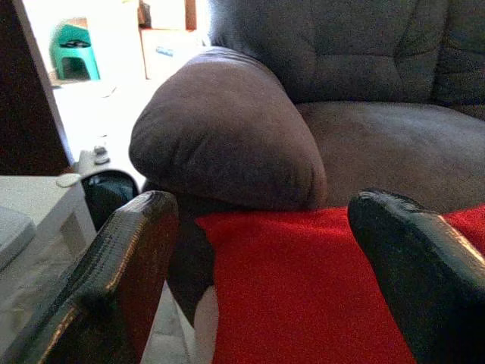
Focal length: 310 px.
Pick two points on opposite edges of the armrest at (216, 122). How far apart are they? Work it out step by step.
True size: about 22.8 cm
Endpoints: (146, 108), (315, 144)
Size in the image = sqrt((315 - 146)^2 + (144 - 108)^2) = 173 px
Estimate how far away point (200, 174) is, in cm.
34.8
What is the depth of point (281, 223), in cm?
36.4
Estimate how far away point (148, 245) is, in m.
0.073
